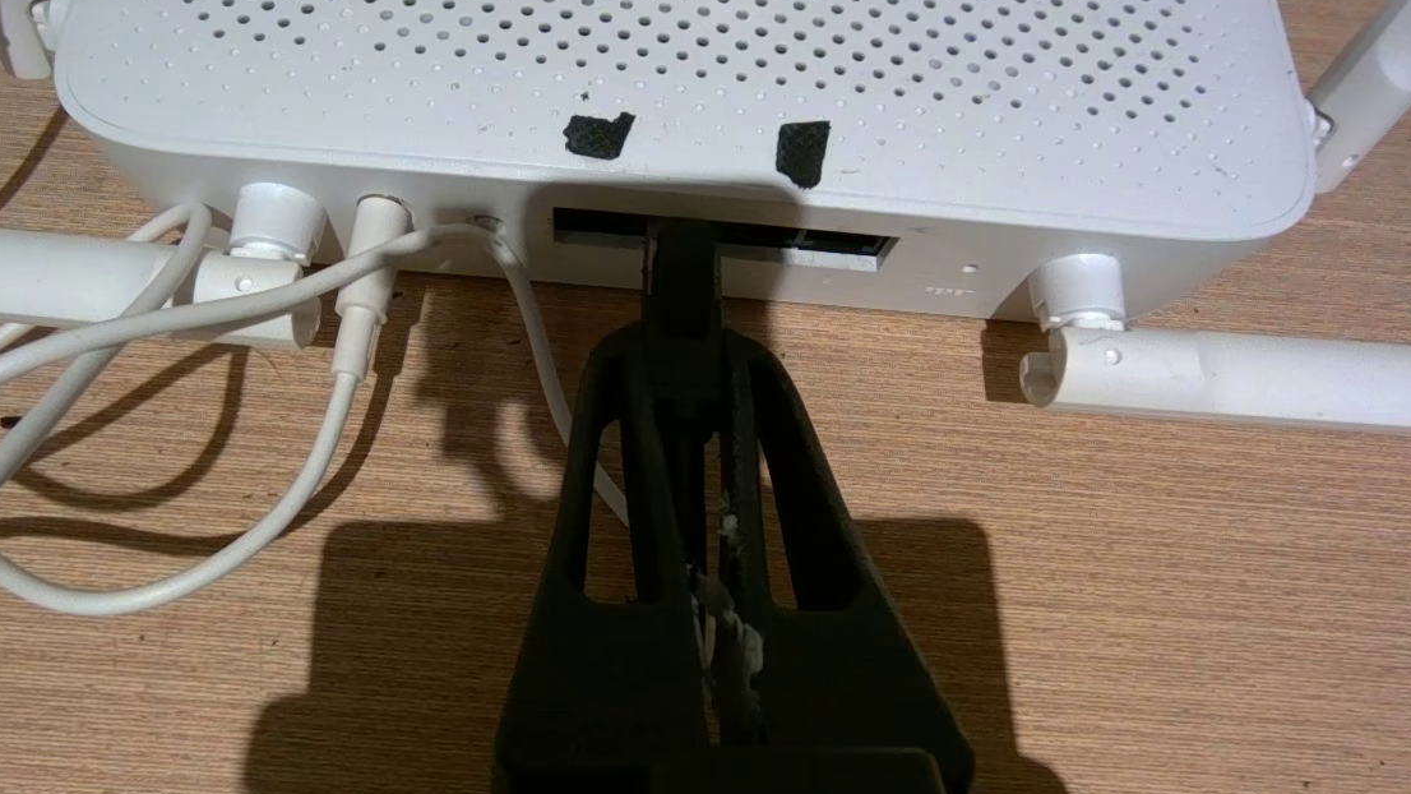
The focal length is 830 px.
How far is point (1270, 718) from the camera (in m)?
0.132
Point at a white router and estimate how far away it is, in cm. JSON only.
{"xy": [980, 116], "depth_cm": 12.4}
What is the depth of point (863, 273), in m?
0.138
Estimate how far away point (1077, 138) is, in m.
0.123
